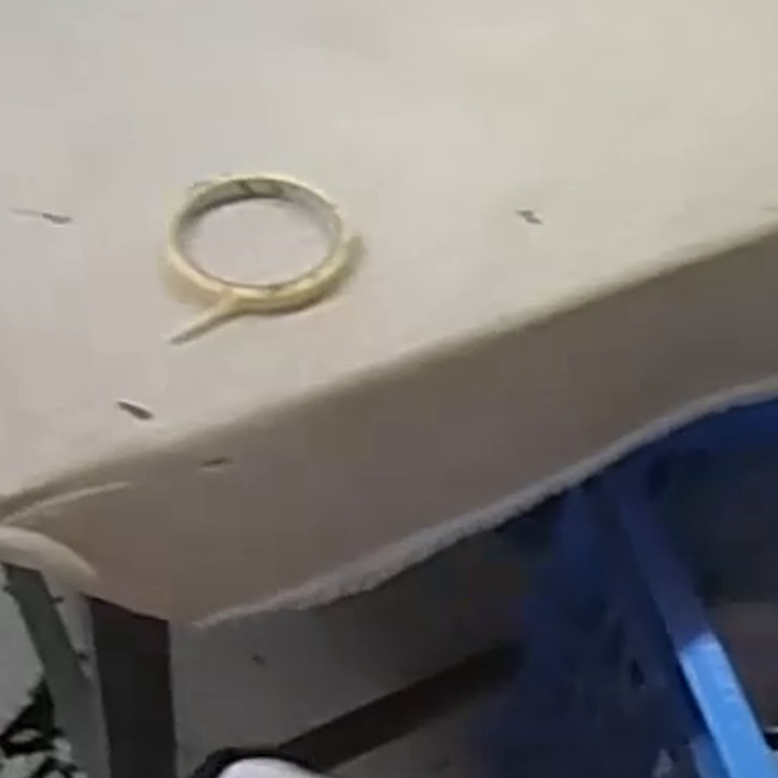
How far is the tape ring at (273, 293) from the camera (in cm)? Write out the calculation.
Edge pixels: (165, 256), (360, 256)
Actual size: about 9.4 cm
Size in pixels = 360 - 165 = 195 px
Focal length: about 1320 px
Distance = focal length * actual size / size in pixels = 1320 * 9.4 / 195 = 63.6 cm
